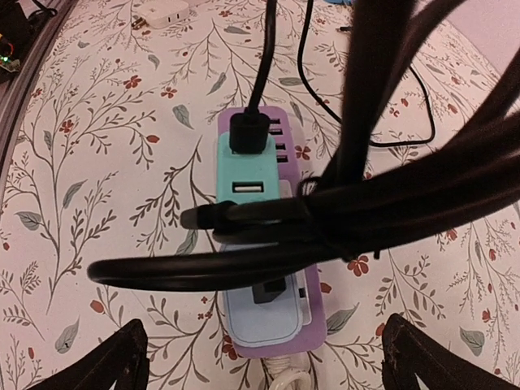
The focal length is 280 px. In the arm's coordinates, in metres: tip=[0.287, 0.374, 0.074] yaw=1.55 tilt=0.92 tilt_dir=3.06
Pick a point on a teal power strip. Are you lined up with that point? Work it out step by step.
Teal power strip: at (246, 176)
Where the gripper would land, going straight down: (262, 335)
Gap right in the picture ≈ -0.007 m
Gap up in the picture ≈ 0.060 m
Picture right, in the arm's axes = (cos(yaw), sin(yaw)) = (cos(1.55), sin(1.55)) = (0.021, 1.000)
Picture up, in the arm's axes = (-sin(yaw), cos(yaw)) = (-1.000, 0.021)
Move = gap right · picture right + gap up · picture up = -0.007 · (0.021, 1.000) + 0.060 · (-1.000, 0.021) = (-0.060, -0.006) m
Goal = tip + move = (0.287, 0.374) + (-0.060, -0.006) = (0.227, 0.368) m
Distance to move = √((-0.060)² + (-0.006)²) = 0.060 m
Lined up (within 0.02 m)? 0.060 ≥ 0.02, so no
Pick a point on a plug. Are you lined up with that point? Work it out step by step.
Plug: at (248, 127)
Where the gripper would land, going straight down: (262, 335)
Gap right in the picture ≈ -0.006 m
Gap up in the picture ≈ 0.072 m
Picture right, in the arm's axes = (cos(yaw), sin(yaw)) = (cos(1.55), sin(1.55)) = (0.021, 1.000)
Picture up, in the arm's axes = (-sin(yaw), cos(yaw)) = (-1.000, 0.021)
Move = gap right · picture right + gap up · picture up = -0.006 · (0.021, 1.000) + 0.072 · (-1.000, 0.021) = (-0.072, -0.004) m
Goal = tip + move = (0.287, 0.374) + (-0.072, -0.004) = (0.215, 0.370) m
Distance to move = √((-0.072)² + (-0.004)²) = 0.072 m
Lined up (within 0.02 m)? 0.072 ≥ 0.02, so no
